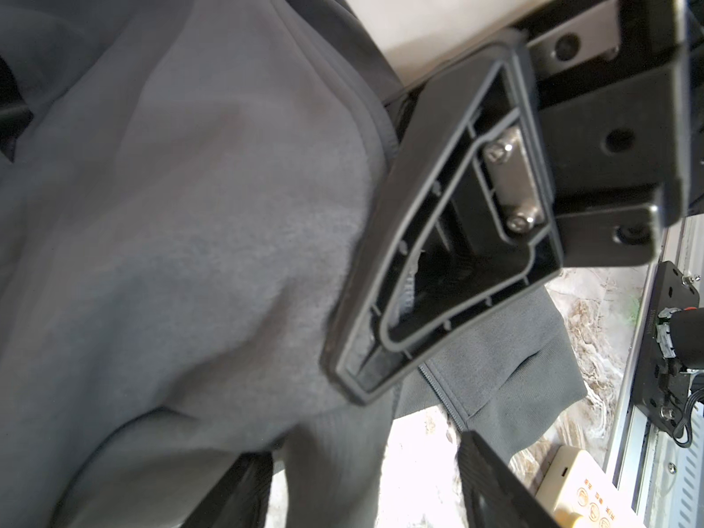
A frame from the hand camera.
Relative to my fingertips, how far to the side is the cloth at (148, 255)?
4.4cm to the left.
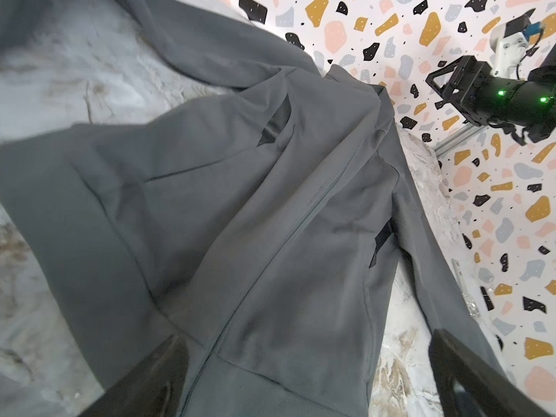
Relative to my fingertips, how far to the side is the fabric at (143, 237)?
13.3cm to the left.
